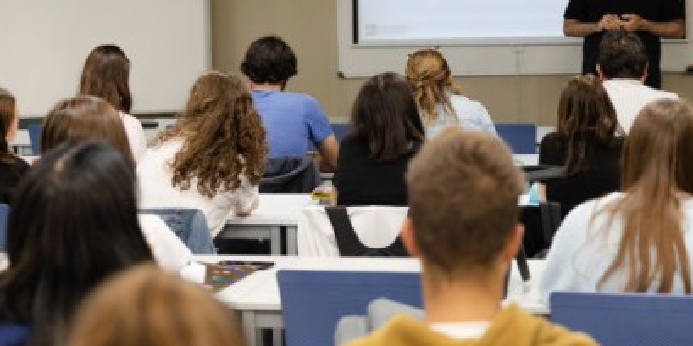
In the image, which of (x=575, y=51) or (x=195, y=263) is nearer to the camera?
(x=195, y=263)

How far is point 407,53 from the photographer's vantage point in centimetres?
990

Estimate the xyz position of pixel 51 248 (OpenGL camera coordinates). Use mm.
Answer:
(-425, -109, -2132)

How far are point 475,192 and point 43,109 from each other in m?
8.04

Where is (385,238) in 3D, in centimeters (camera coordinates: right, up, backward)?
(12, -20, -448)

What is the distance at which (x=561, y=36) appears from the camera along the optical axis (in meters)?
9.68

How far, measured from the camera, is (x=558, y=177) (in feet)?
16.8

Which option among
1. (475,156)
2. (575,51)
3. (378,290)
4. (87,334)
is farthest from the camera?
(575,51)

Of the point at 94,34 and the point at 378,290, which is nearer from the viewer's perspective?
the point at 378,290

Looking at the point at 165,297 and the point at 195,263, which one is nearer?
the point at 165,297

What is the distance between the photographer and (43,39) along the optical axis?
9.77m

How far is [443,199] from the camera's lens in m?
2.01

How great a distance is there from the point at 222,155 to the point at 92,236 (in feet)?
9.59

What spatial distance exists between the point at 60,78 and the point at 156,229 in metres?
6.30

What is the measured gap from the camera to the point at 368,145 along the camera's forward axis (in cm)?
494

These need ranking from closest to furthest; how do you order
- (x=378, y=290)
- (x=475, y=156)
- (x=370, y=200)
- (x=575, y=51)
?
(x=475, y=156) → (x=378, y=290) → (x=370, y=200) → (x=575, y=51)

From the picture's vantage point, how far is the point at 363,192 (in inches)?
194

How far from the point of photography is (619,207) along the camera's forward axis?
332 centimetres

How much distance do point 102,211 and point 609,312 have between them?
4.43 feet

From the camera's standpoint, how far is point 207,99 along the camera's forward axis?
5073mm

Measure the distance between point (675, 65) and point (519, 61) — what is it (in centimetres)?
101

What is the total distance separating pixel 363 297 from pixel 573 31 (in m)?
5.72

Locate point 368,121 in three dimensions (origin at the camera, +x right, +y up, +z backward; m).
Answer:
(0.07, 0.17, -4.89)
